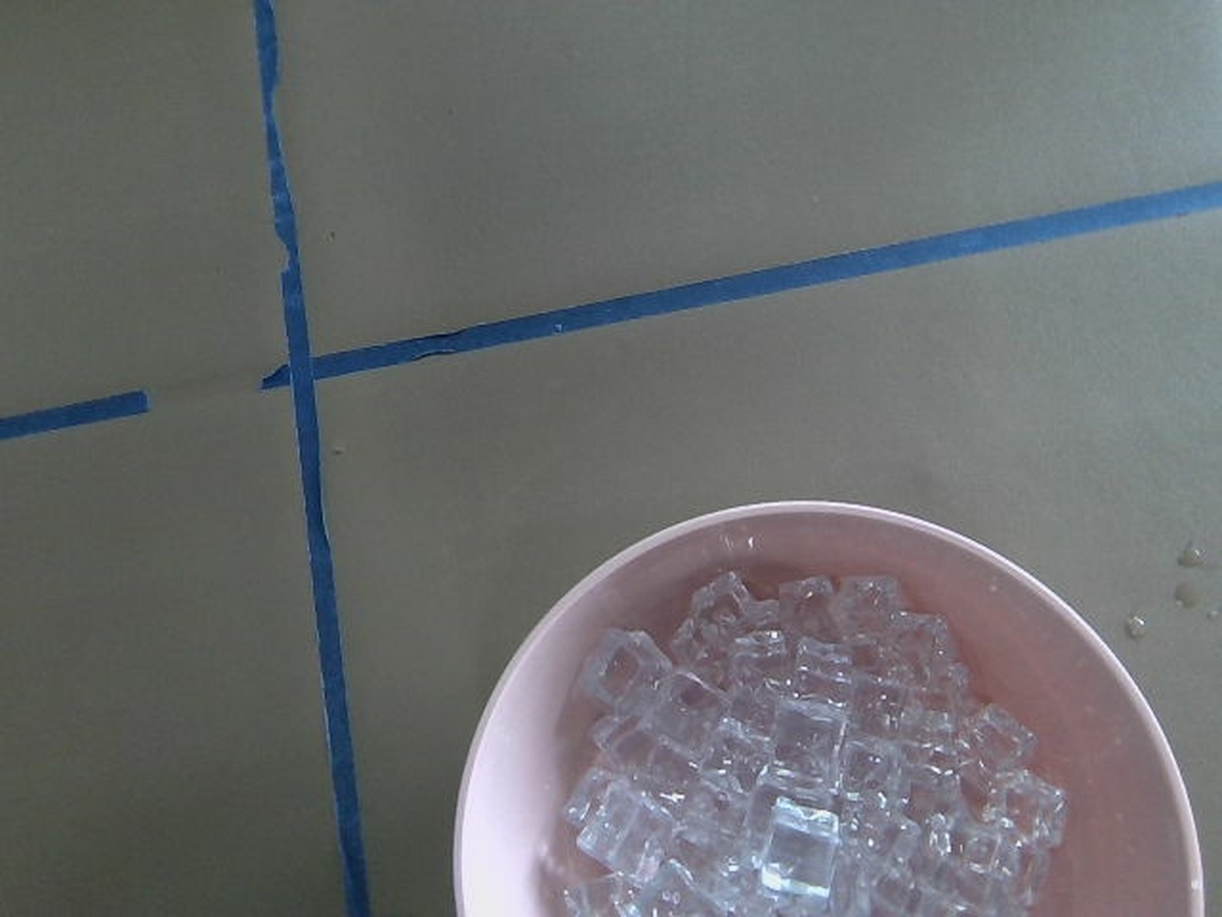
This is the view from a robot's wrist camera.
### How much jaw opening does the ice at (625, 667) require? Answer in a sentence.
In reality, the ice at (625, 667) is 2.5 centimetres wide.

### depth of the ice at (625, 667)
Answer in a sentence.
The depth of the ice at (625, 667) is 31.1 centimetres.

